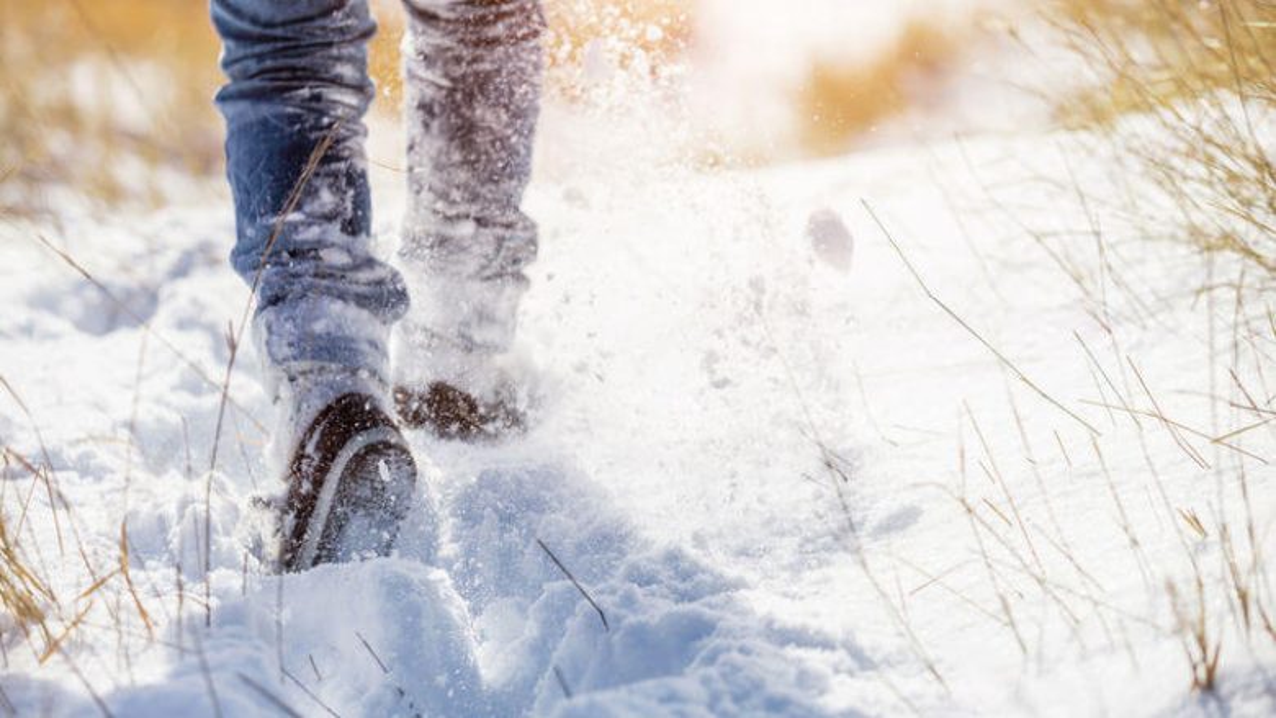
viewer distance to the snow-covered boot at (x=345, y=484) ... 1.52 m
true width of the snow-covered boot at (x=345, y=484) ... 0.12 m
